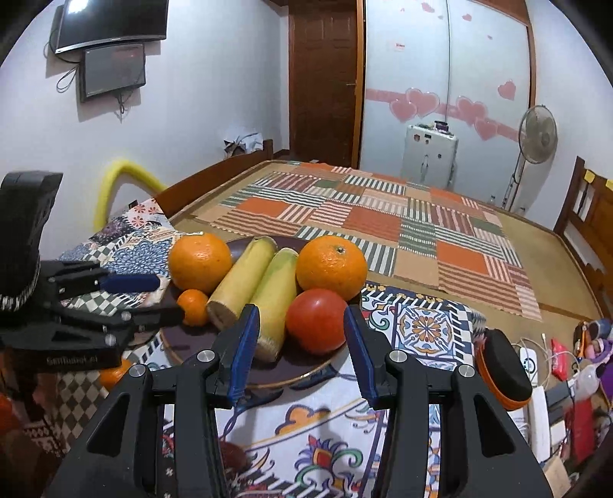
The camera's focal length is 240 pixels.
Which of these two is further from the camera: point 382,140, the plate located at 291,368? point 382,140
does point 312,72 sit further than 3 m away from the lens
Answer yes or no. no
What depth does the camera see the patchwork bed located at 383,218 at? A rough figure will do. 77 cm
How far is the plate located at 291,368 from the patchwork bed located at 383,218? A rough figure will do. 70 cm
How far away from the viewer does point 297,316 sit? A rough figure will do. 16 cm
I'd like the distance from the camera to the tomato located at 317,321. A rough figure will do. 15 cm
